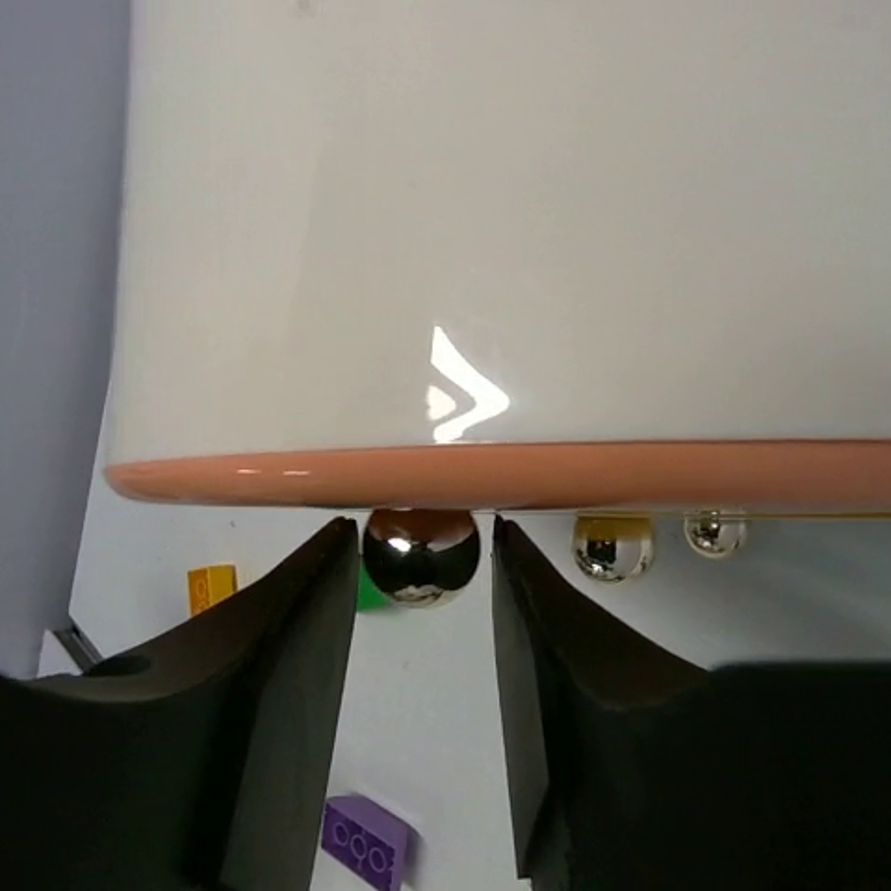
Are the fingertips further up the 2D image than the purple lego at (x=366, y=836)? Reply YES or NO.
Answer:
YES
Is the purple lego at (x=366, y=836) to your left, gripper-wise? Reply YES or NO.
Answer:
YES
